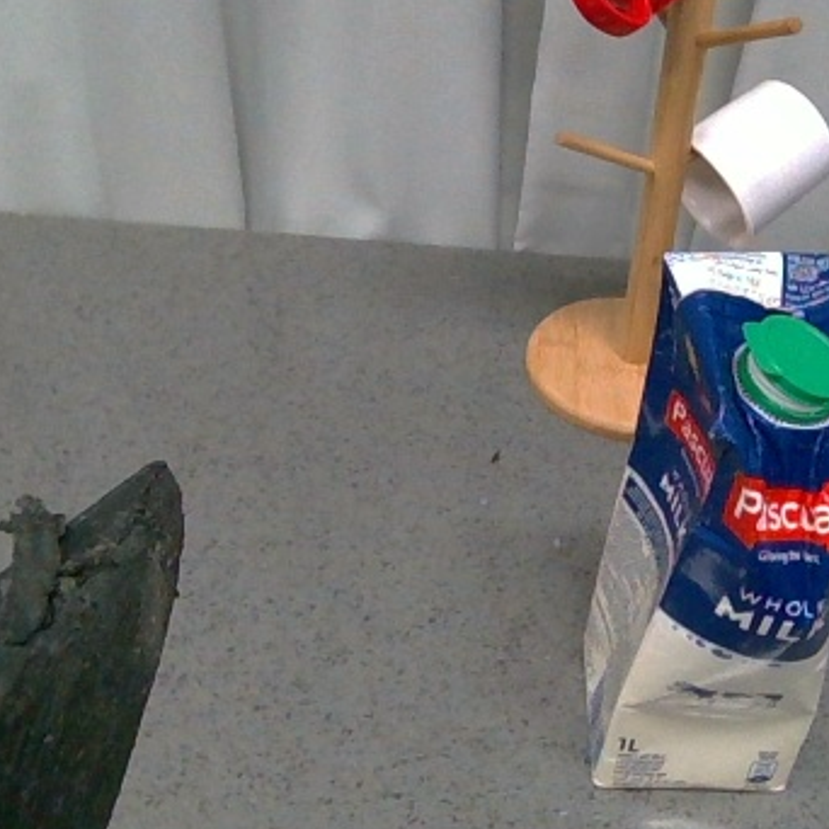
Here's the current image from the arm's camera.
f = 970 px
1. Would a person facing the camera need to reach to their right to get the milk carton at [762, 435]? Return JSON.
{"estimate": "no"}
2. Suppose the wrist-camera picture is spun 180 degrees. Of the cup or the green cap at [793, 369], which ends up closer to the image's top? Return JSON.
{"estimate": "the green cap"}
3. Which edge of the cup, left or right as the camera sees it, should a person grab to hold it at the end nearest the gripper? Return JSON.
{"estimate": "left"}
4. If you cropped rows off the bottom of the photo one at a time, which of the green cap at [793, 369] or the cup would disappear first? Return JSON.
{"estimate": "the green cap"}
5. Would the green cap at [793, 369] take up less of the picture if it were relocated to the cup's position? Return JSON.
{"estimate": "yes"}
